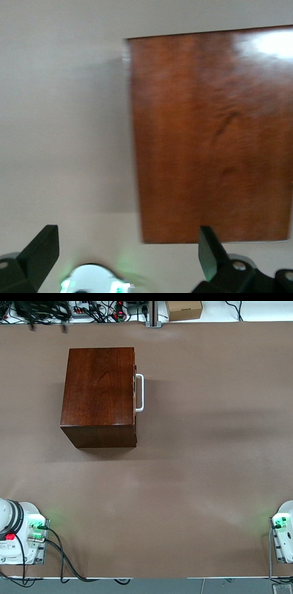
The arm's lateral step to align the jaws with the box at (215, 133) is 12 cm right.
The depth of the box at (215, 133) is 37 cm.
